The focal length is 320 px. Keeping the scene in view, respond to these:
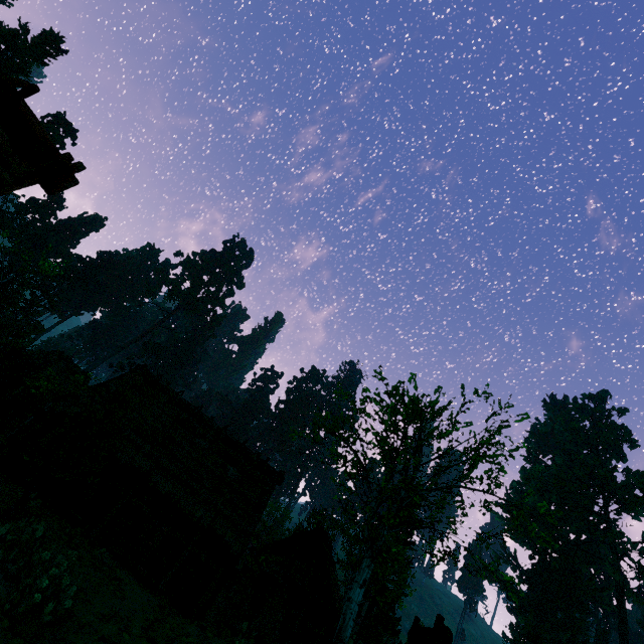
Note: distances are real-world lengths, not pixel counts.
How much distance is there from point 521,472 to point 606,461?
648 inches

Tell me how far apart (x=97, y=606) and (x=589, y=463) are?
79984 mm

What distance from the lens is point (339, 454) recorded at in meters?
18.2

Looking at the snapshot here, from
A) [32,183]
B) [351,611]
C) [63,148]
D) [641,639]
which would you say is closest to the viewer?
[32,183]

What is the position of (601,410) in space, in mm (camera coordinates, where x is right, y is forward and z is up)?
(59673, 68812, -18816)

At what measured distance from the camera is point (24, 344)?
92.0ft

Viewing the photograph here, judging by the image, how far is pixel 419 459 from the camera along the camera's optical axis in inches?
593

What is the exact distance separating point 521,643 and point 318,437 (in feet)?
116

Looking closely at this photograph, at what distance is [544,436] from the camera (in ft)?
260

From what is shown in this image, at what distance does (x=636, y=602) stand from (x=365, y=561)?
201 ft

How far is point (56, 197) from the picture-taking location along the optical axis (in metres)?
63.2

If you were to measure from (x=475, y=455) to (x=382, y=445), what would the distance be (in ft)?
19.7

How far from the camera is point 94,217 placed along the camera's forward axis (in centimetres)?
7175

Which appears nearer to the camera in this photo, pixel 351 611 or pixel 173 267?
pixel 351 611

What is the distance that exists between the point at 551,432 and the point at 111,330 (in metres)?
107

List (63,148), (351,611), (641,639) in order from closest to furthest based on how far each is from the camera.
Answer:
1. (351,611)
2. (63,148)
3. (641,639)

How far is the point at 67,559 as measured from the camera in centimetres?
1277

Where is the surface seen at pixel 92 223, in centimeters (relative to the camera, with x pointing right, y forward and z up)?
(-5168, 7238, 2205)

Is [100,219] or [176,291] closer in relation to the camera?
[176,291]

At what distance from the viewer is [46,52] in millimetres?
48031

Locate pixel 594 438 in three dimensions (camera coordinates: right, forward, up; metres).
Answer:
(54.02, 63.91, -23.07)

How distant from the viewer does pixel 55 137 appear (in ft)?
184
